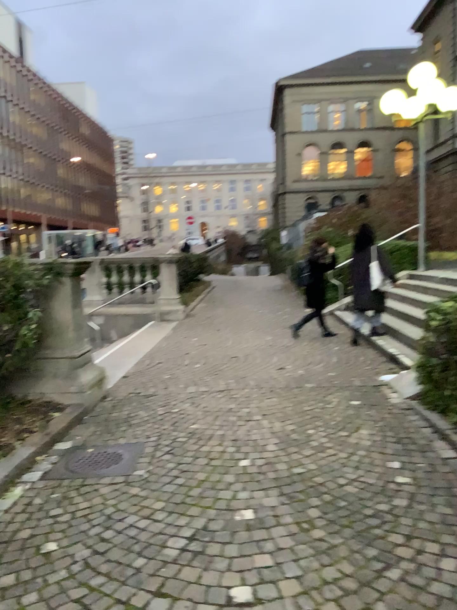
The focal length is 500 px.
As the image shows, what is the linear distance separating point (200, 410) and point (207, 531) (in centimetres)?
195

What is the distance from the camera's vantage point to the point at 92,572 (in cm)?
228

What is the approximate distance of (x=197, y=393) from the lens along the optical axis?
16.4ft

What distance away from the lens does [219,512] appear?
2.78 m

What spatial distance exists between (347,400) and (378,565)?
8.21ft

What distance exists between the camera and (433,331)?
14.8 ft

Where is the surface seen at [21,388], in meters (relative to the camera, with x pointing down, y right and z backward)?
(0.86, -1.97, -4.76)

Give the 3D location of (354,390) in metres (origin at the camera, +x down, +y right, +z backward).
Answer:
(0.92, 1.27, -4.98)

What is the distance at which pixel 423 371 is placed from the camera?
4.38 m

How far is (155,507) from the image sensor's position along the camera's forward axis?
2871 mm

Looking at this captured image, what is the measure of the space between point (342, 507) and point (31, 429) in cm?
272

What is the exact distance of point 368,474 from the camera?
10.3 feet

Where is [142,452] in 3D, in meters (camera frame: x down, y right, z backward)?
(1.13, -0.62, -3.64)

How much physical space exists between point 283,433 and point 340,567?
171 cm

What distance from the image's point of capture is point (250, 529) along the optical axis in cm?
259

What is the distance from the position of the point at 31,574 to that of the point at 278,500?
1.34 m

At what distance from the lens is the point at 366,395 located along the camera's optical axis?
480cm
